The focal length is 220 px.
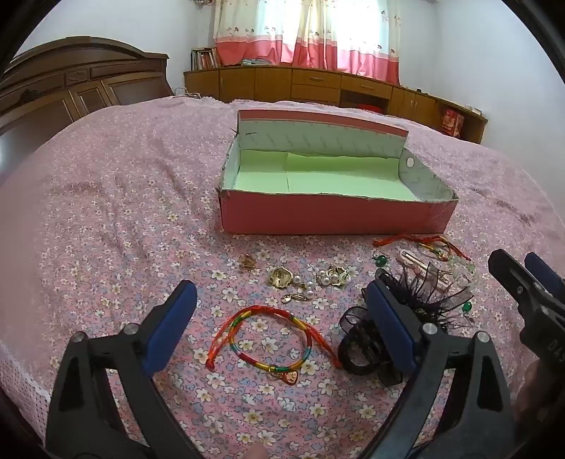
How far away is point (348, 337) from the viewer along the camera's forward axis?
11.2cm

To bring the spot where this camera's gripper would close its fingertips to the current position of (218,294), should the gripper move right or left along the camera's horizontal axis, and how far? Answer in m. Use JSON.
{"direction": "left", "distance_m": 0.041}

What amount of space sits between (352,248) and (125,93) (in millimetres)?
1443

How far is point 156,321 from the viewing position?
2.68 inches

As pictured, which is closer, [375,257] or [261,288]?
[261,288]

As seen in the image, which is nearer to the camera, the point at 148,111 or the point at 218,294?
the point at 218,294

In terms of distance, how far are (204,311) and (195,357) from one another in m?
0.033

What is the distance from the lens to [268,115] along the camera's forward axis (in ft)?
0.838

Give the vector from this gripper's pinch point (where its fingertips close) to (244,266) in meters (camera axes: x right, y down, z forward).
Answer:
(-0.026, -0.004, 0.032)

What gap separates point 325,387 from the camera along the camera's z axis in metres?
0.095

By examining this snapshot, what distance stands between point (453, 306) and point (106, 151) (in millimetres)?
614

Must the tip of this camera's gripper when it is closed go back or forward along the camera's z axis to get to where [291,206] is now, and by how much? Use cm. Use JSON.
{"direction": "forward", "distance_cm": 3.1}

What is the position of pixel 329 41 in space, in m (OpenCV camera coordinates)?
(0.563, -2.020, 1.702)

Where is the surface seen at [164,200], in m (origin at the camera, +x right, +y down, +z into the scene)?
(-0.129, -0.029, 0.220)

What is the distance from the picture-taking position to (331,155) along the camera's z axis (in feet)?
0.969

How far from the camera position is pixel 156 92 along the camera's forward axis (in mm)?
1196

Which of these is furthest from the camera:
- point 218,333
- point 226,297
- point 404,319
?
point 226,297

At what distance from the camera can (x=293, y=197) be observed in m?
0.155

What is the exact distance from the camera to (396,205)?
166mm

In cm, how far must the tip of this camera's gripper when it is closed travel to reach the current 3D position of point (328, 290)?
4.1

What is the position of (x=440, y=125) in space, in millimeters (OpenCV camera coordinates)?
(1693, -1041, 1624)

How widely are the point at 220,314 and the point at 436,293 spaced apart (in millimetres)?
168

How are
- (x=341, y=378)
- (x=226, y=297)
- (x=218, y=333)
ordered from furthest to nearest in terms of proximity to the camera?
(x=226, y=297) > (x=218, y=333) > (x=341, y=378)

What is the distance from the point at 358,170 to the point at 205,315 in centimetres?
26.9

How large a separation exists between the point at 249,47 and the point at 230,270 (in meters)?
2.549

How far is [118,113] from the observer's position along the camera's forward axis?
49.4 cm

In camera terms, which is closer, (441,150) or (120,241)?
(120,241)
